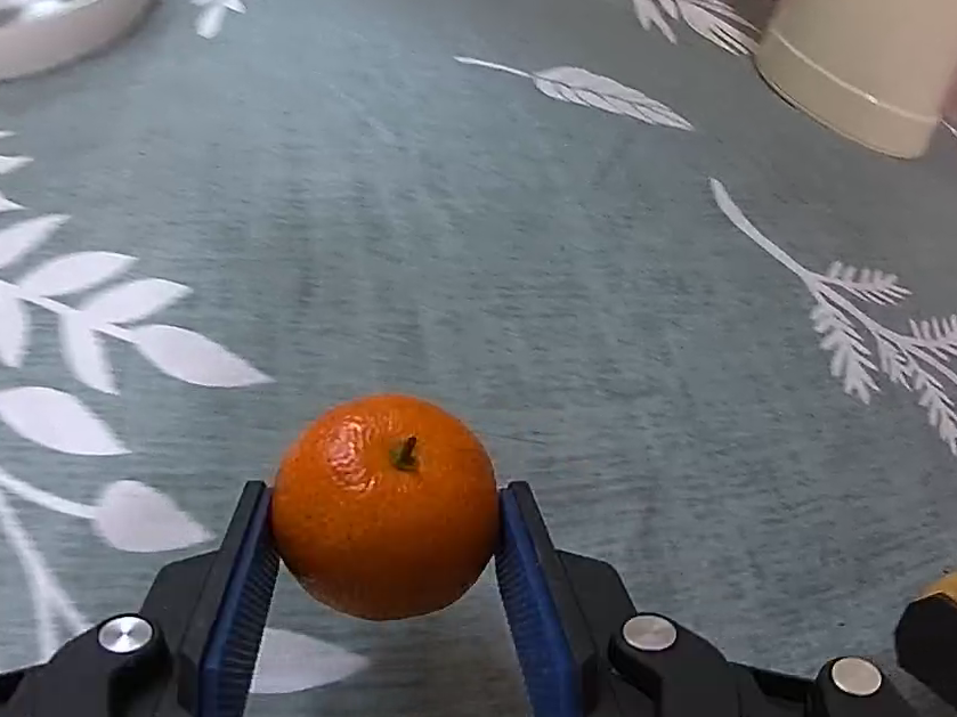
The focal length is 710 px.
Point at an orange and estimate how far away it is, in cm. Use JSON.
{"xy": [386, 494], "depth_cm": 10.5}
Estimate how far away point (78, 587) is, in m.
0.143
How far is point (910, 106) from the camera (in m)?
0.299
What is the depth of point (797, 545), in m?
0.157
